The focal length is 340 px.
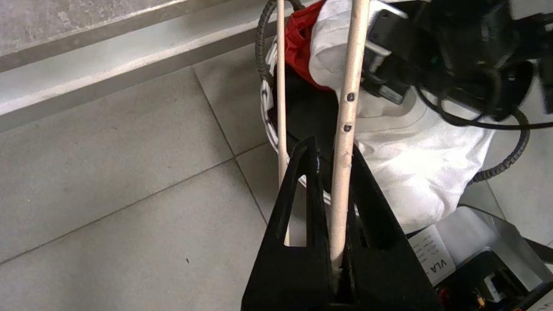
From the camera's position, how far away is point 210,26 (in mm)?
714

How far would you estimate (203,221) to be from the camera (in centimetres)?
78.9

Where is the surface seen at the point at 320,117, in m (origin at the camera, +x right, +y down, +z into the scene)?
(0.065, -0.056, 0.505)

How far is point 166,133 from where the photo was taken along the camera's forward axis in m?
0.79

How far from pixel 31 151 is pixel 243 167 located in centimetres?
44.6

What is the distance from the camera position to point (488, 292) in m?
0.60

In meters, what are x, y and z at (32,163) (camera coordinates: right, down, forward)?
(-0.514, 0.016, 0.734)

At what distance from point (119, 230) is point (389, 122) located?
0.62 metres

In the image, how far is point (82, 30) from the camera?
1.700 feet

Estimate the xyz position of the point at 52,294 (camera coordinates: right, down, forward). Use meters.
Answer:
(-0.464, 0.289, 0.715)

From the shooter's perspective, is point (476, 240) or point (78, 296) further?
point (78, 296)

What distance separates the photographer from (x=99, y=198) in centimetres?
75.3

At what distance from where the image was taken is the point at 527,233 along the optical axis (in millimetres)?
958

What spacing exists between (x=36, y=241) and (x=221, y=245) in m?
0.38

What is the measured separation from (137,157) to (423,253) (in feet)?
2.07

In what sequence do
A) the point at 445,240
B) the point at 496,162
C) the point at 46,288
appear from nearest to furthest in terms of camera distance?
the point at 445,240 < the point at 46,288 < the point at 496,162

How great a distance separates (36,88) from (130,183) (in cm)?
25.3

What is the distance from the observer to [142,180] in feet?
2.54

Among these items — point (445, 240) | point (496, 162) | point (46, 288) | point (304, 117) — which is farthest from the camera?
point (496, 162)

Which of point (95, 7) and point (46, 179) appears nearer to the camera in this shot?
point (95, 7)

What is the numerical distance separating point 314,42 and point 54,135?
61.0cm

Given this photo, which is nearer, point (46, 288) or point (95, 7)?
point (95, 7)

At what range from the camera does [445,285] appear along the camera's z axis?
23.66 inches
